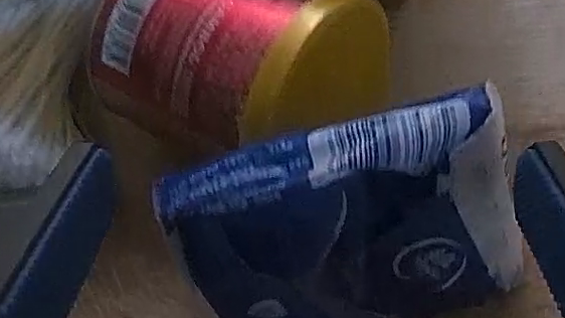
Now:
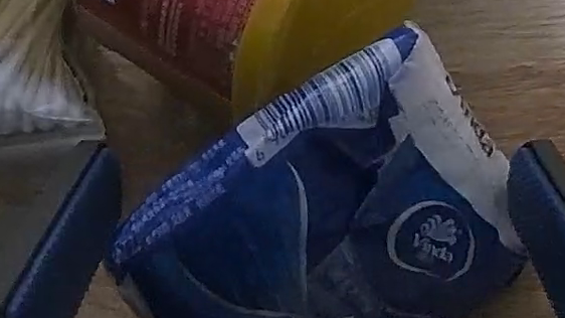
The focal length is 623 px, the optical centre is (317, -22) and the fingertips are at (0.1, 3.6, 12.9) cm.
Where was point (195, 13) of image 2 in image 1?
[204, 82]
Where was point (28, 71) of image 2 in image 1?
[43, 132]
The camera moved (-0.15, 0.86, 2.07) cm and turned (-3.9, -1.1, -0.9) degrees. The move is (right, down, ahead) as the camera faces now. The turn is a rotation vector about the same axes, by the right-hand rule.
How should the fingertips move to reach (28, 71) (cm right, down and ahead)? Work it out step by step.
Same point in image 1: (43, 132)
Lens distortion: too large to triangulate
Depth: about 14.7 cm
Right of the camera: about -7.5 cm
Down from the camera: about 2.4 cm
From the fingertips = (right, down, depth) - fingertips = (-7.5, 2.4, 14.7) - (0.1, 3.6, 12.9) = (-7.6, -1.2, 1.8) cm
Between the fingers? no
